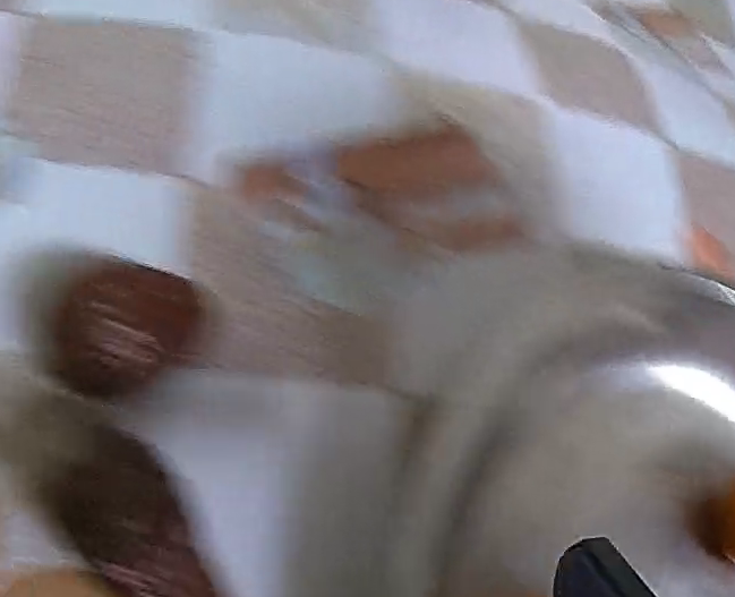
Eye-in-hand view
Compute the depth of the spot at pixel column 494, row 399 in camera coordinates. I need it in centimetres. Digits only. 17.8
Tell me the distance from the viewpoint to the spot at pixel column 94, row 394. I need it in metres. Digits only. 0.158
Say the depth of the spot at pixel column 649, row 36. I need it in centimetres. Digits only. 35.3
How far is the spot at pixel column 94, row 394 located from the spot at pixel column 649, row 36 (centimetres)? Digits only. 34.6
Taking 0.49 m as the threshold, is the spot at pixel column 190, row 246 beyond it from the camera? no
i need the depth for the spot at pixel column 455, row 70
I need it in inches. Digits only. 10.4
